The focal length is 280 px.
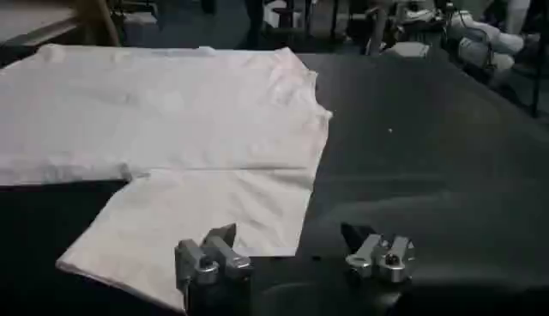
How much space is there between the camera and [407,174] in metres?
0.351

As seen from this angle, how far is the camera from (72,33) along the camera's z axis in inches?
42.18

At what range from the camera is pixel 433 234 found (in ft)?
0.897

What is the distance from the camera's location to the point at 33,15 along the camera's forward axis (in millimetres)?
1062

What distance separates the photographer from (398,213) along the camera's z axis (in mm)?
296

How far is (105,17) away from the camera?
1.064 meters

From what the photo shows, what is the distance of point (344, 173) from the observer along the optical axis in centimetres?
34.3
